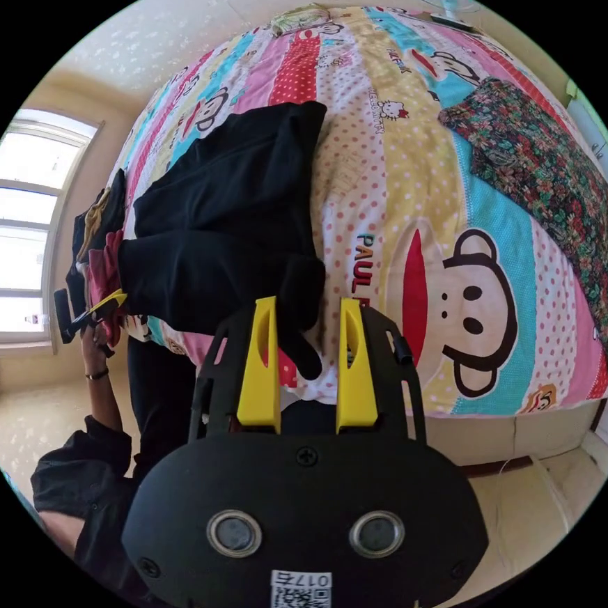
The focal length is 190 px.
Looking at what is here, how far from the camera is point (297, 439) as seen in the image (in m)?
0.05

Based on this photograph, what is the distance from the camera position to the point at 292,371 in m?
0.26

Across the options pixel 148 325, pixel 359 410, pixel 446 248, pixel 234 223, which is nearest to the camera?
pixel 359 410

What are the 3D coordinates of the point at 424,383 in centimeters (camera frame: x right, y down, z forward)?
(14.4, 9.5, 19.6)

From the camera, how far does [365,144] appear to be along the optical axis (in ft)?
0.74

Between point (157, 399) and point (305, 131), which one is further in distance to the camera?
point (157, 399)

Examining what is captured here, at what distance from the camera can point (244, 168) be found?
25.9 centimetres

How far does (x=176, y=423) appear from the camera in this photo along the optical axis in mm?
430

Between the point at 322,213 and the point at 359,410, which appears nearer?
the point at 359,410

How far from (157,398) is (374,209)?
674 millimetres

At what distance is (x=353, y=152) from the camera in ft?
0.76

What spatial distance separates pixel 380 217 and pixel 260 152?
0.21 meters

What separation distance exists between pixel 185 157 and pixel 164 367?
572 mm

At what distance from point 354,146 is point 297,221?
0.15 meters

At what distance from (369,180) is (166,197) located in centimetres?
42.6

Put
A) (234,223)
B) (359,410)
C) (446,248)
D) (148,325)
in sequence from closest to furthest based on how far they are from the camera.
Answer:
(359,410)
(446,248)
(234,223)
(148,325)

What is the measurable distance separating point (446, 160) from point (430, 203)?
85 millimetres

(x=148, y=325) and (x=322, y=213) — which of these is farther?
(x=148, y=325)

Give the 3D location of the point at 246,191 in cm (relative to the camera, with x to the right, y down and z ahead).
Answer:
(-8.6, -16.7, 25.5)

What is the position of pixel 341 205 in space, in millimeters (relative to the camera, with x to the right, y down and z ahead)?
(49, -129, 236)

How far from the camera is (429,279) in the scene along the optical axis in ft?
0.67

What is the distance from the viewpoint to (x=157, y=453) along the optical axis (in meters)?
0.36

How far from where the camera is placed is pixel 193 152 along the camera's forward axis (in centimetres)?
34.4
